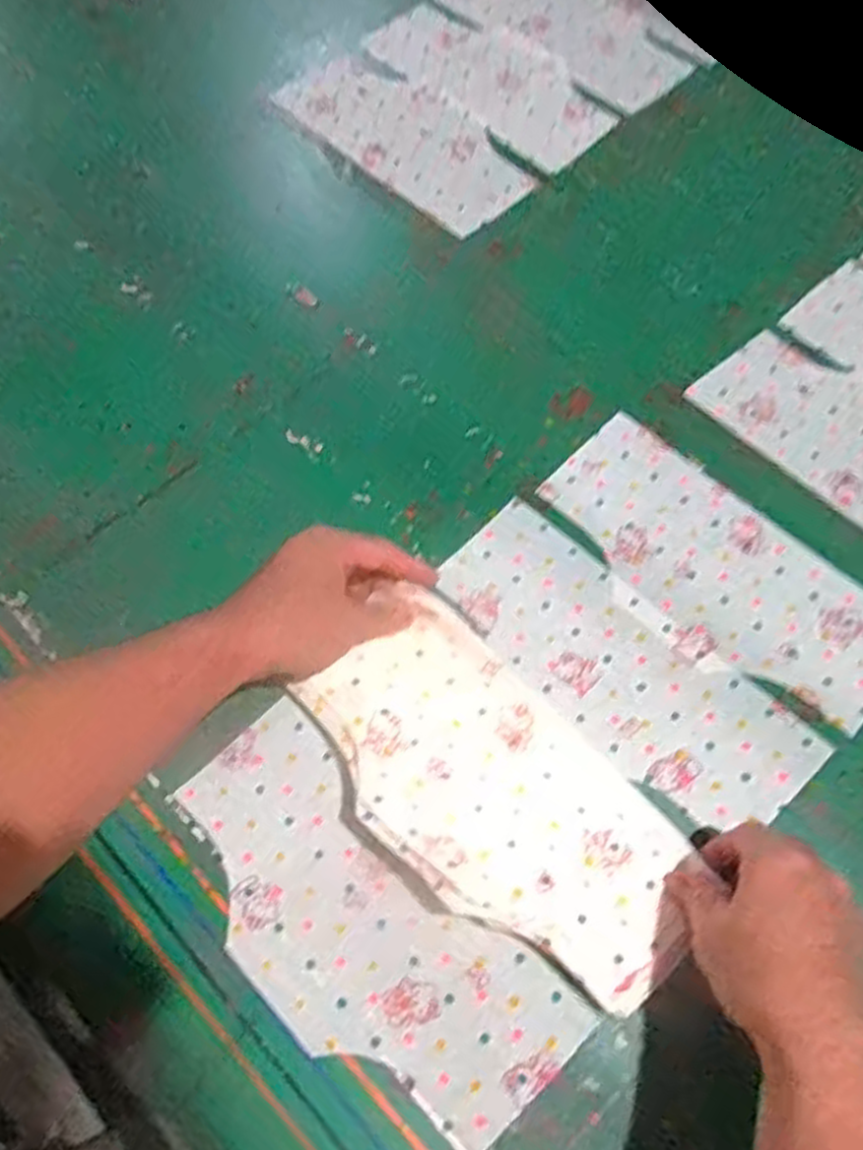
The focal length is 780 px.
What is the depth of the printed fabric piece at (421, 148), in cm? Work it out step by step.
Endpoints: (311, 69), (507, 211)
Actual size ≈ 24.2 cm
Apparent size = √((507 - 311)² + (211 - 69)²) = 242 px
Distance from the camera = focal length · actual size / apparent size = 780 · 24.2 / 242 = 78.0 cm
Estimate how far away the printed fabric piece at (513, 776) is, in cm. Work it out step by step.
Endpoints: (342, 656), (665, 979)
Actual size ≈ 28.9 cm
Apparent size = √((665 - 342)² + (979 - 656)²) = 457 px
Distance from the camera = focal length · actual size / apparent size = 780 · 28.9 / 457 = 49.3 cm
